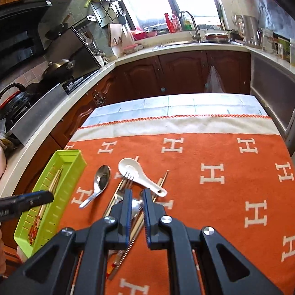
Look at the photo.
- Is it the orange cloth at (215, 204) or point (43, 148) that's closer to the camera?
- the orange cloth at (215, 204)
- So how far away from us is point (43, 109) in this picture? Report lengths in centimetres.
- 44.8 centimetres
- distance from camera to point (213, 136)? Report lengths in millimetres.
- 289 millimetres
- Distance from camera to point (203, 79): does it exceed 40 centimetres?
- yes
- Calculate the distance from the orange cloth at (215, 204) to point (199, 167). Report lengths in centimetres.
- 7.8 centimetres
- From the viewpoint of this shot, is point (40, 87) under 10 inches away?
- no
